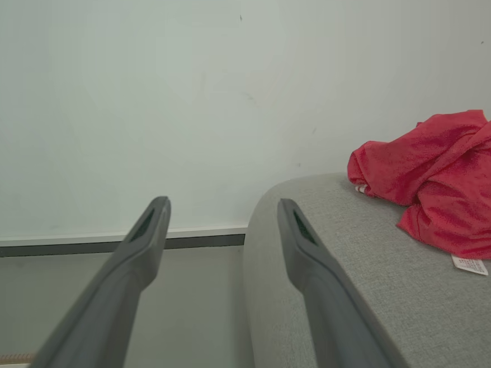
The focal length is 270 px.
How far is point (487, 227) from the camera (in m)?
0.240
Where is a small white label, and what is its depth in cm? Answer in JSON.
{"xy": [469, 264], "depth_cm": 24.8}
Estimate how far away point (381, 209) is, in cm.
34.3
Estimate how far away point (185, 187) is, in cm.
73.0
